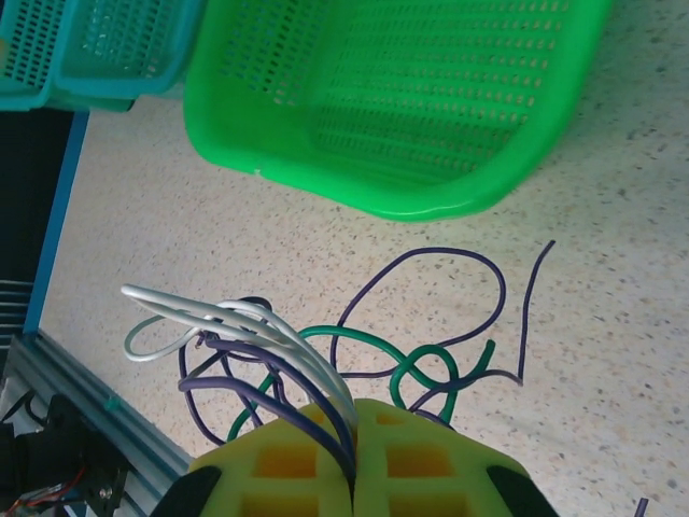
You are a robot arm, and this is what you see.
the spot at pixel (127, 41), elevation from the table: 52 millimetres.
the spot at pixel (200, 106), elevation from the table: 94 millimetres.
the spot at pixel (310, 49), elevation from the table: 20 millimetres.
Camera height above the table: 259 millimetres.
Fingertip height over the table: 178 millimetres.
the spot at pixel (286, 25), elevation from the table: 46 millimetres.
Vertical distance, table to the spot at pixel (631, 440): 0 millimetres.
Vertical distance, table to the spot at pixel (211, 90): 88 millimetres.
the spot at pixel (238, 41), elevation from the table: 78 millimetres.
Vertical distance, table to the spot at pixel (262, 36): 61 millimetres.
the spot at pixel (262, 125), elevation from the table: 45 millimetres.
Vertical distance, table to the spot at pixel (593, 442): 0 millimetres.
